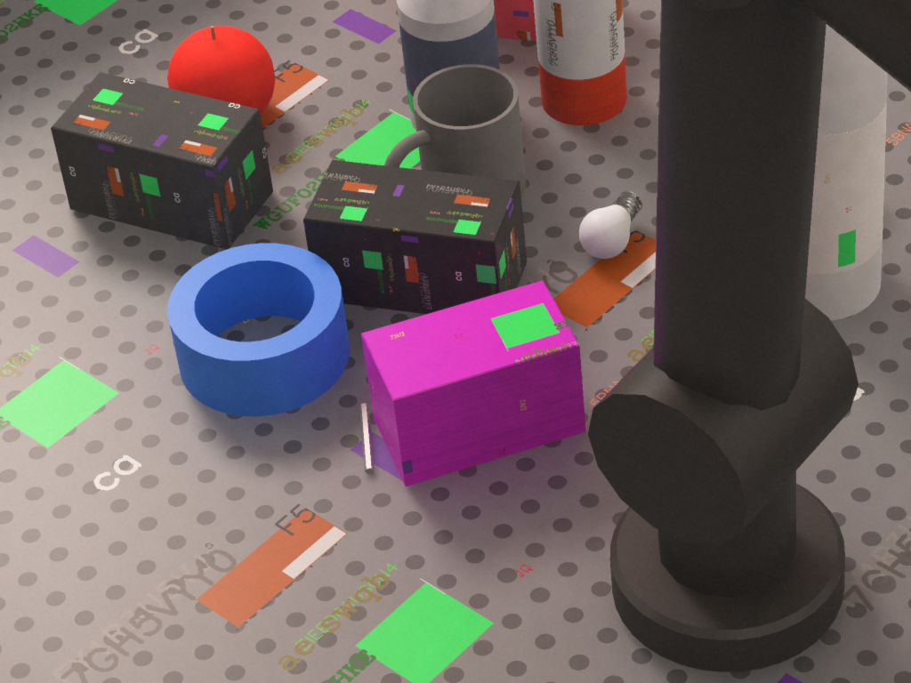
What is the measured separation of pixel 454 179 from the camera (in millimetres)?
1708

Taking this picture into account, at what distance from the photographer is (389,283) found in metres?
1.710

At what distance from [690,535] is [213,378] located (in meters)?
0.366

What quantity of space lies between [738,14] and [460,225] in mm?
500

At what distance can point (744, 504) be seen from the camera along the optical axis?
4.518 ft

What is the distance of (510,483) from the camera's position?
5.264 ft

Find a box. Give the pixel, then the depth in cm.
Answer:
(475, 382), 157.2 cm

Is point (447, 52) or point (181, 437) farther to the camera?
point (447, 52)

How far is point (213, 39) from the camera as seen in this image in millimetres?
1843

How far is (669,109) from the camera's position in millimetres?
1263

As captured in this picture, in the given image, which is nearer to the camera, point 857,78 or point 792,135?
point 792,135

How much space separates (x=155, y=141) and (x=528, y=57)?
0.990ft

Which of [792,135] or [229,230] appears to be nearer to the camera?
[792,135]

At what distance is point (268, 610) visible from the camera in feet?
5.073

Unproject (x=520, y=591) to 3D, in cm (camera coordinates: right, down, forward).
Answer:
(3.8, 14.4, 154.0)

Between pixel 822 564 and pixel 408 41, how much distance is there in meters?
0.511

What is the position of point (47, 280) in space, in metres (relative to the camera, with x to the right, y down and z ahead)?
(-0.271, -0.041, 1.778)

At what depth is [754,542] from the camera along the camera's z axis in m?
1.451
